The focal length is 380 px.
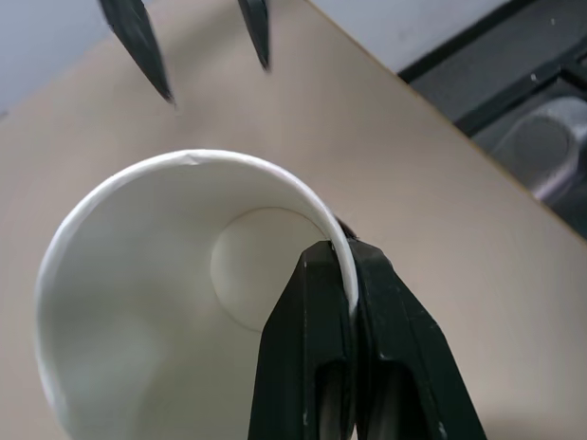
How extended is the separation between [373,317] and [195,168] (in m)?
0.043

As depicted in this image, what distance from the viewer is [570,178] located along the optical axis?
1.371 feet

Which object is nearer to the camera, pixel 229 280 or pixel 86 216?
pixel 86 216

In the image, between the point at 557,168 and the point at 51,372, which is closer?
the point at 51,372

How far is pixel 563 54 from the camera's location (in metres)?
0.877

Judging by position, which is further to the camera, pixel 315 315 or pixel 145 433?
pixel 145 433

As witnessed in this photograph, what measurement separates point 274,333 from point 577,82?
109.1 cm

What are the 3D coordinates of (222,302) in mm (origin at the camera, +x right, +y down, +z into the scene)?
(-27, 31, 142)

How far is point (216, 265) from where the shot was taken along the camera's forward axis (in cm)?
14.1

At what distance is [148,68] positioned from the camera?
6.23 inches

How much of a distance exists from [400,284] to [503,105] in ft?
3.359

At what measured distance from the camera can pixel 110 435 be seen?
7.9 cm

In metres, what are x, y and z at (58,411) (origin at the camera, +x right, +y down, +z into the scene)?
(-0.048, 0.039, 0.075)

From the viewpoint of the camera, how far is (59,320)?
0.078 meters

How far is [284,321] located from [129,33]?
147 millimetres

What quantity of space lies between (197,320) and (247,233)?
0.035 m

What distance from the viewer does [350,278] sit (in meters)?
0.069

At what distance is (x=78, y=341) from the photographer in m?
0.082

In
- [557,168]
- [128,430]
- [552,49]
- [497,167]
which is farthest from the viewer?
[552,49]

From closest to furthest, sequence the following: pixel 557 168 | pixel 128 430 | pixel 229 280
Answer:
1. pixel 128 430
2. pixel 229 280
3. pixel 557 168

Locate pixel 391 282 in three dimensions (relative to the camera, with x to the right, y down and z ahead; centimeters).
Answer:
(1.8, 1.2, 6.9)

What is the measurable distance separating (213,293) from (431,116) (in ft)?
0.901

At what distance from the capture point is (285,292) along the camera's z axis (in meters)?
0.068
